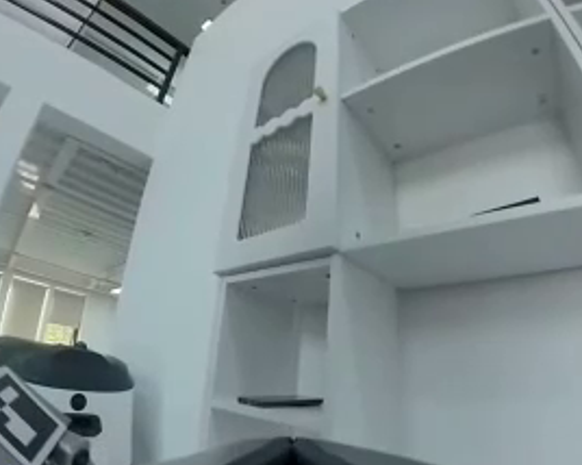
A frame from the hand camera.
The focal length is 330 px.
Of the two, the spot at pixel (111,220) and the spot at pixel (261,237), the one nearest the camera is the spot at pixel (261,237).
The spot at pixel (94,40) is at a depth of 213 centimetres.
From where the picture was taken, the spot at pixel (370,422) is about 44 centimetres away.
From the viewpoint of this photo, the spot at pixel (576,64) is 33 centimetres away.
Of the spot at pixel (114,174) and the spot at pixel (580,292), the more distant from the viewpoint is the spot at pixel (114,174).
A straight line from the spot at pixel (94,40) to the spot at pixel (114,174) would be 106 centimetres long.
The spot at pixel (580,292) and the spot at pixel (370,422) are 39 centimetres apart.
